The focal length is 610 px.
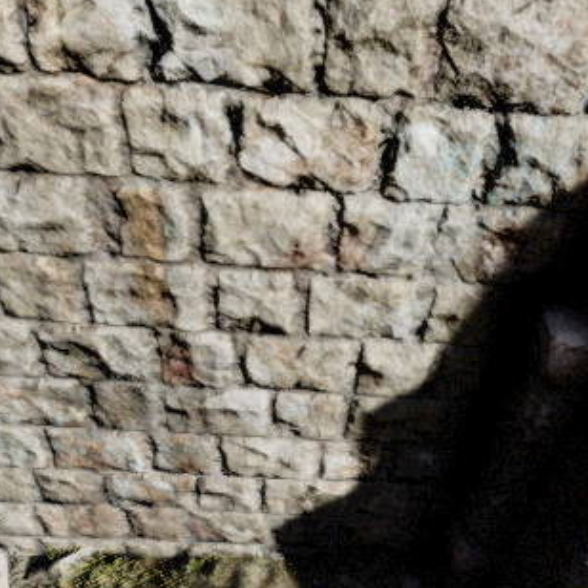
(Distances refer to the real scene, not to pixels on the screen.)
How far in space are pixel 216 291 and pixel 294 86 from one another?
1.20 m

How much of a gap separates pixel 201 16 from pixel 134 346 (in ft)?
6.29

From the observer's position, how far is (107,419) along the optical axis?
4001 millimetres

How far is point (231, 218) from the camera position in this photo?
9.53ft

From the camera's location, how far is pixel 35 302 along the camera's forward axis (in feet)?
11.0

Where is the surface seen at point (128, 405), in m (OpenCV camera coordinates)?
(-1.01, 0.68, 3.90)

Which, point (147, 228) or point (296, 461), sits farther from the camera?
point (296, 461)

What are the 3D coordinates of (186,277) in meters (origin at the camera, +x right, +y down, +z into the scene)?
(-0.54, -0.09, 3.17)

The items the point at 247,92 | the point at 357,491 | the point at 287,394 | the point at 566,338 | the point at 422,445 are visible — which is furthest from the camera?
the point at 357,491

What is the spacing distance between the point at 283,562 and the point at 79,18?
14.3 ft

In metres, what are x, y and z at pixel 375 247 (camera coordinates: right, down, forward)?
(0.41, -0.24, 2.98)

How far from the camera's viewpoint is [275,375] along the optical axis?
12.0 feet

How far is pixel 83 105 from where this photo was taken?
256 cm

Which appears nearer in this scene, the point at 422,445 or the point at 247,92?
the point at 247,92

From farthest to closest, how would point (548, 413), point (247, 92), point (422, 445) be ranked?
point (422, 445), point (548, 413), point (247, 92)

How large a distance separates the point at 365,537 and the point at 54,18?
4.19 m

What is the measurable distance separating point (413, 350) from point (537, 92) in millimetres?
1585

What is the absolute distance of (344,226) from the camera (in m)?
2.90

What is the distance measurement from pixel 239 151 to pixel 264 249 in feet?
1.79

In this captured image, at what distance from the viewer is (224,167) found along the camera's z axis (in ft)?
8.91

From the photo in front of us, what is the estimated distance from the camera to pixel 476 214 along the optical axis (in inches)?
111

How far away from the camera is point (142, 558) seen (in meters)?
5.19

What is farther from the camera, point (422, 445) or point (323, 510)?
point (323, 510)
